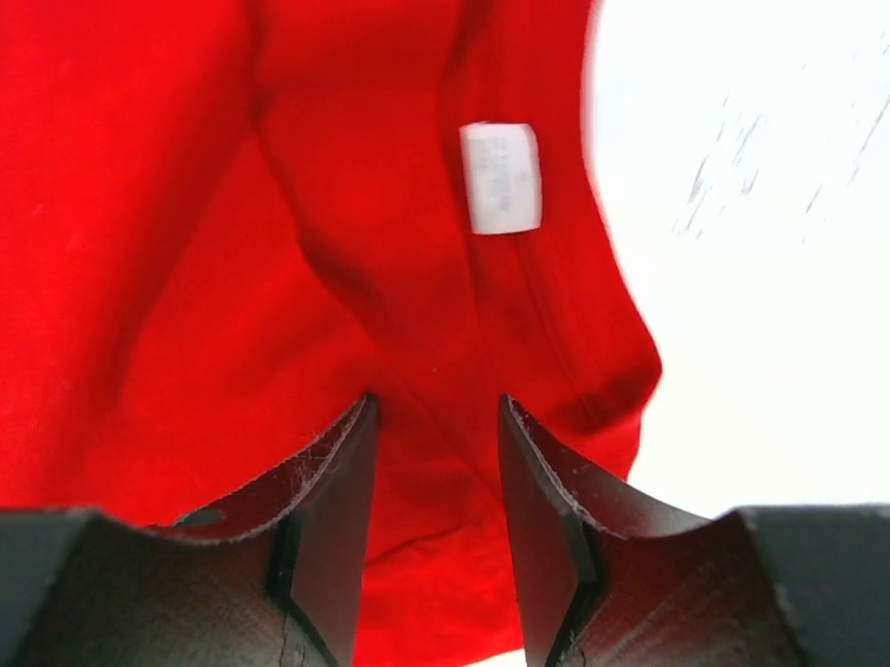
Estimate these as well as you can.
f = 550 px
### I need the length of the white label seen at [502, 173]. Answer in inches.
1.1 in

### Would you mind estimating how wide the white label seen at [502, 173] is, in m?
0.019 m

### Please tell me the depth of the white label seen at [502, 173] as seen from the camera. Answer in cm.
13.7 cm

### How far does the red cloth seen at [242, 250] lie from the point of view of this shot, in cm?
13.2 cm

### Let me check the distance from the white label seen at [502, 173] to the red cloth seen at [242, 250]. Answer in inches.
2.6 in

